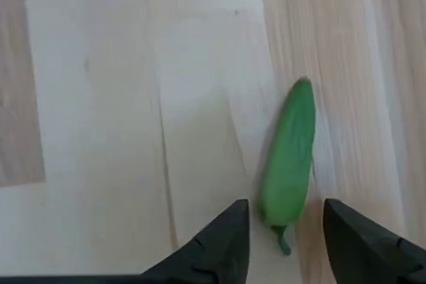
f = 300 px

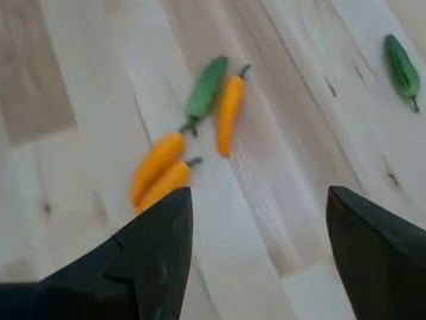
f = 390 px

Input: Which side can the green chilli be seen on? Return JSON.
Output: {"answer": "right"}
